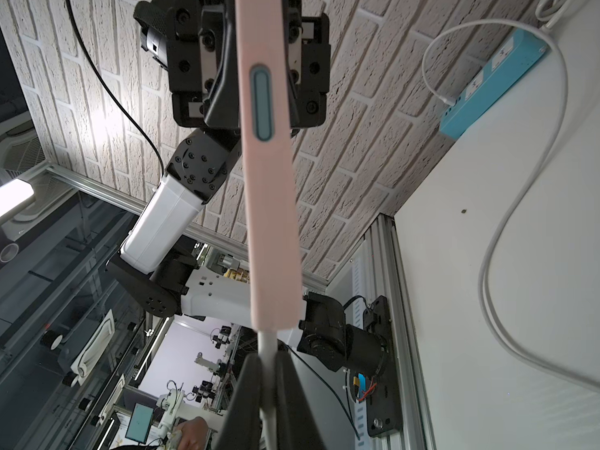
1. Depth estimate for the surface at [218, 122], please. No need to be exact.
Close to 16 centimeters.
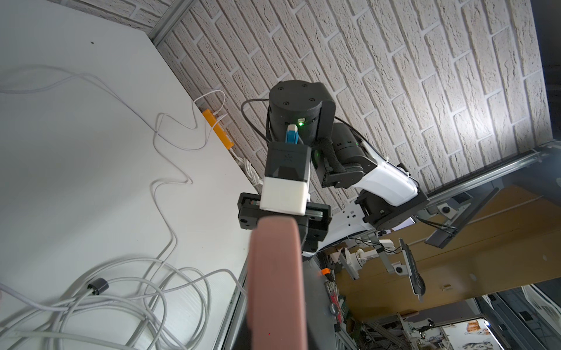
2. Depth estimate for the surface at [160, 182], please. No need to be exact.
Close to 43 centimeters.
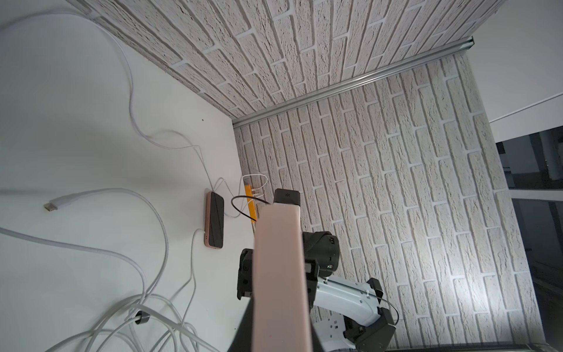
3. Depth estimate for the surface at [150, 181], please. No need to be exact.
Close to 40 centimeters.
